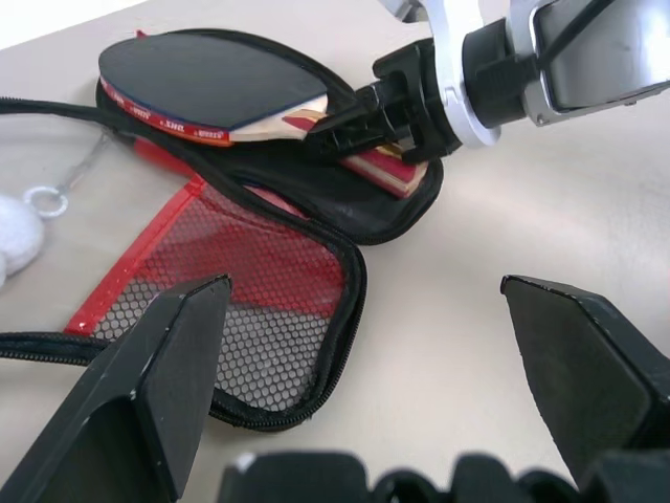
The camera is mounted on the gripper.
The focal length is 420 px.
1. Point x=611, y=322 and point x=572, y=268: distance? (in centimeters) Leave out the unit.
20.8
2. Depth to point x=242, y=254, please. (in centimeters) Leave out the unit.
22.8
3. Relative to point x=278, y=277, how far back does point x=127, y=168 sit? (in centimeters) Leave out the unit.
4.4
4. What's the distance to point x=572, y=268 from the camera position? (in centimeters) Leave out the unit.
25.4
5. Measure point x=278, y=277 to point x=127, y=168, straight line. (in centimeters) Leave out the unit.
13.3
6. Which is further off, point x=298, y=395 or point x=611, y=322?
point x=298, y=395
